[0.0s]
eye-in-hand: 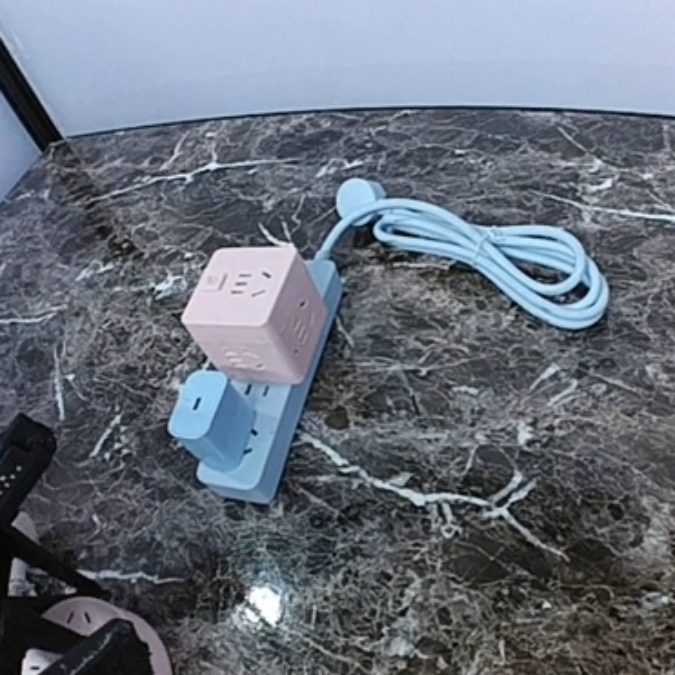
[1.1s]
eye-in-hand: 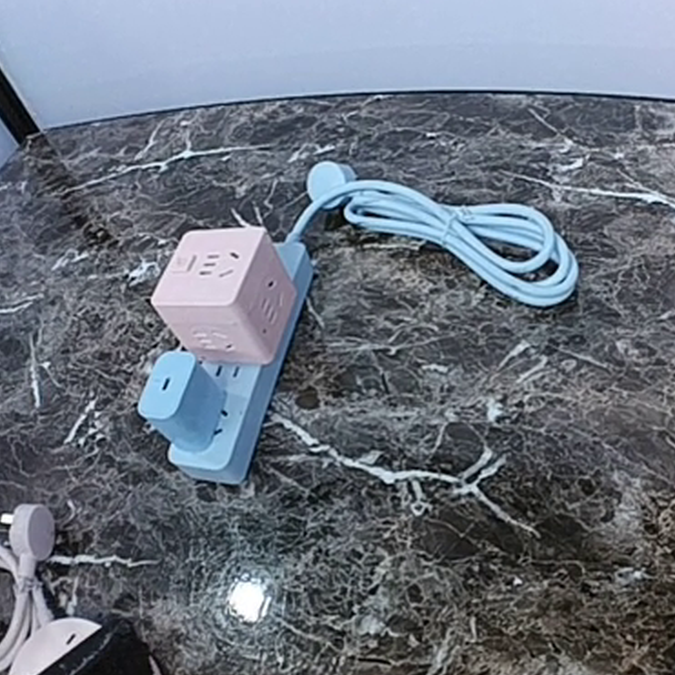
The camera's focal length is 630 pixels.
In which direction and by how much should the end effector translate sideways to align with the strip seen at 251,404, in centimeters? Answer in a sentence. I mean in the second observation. Lining my fingers up with the strip seen at 251,404 takes a sideways move of 9.7 centimeters to the left.
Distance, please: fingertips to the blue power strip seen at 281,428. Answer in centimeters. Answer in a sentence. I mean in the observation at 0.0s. The gap between the jaw tips and the blue power strip seen at 281,428 is about 28.0 centimeters.
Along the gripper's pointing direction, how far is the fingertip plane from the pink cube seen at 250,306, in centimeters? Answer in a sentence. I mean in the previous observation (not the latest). The forward distance from the fingertips along the approach axis to the pink cube seen at 250,306 is 25.1 centimeters.
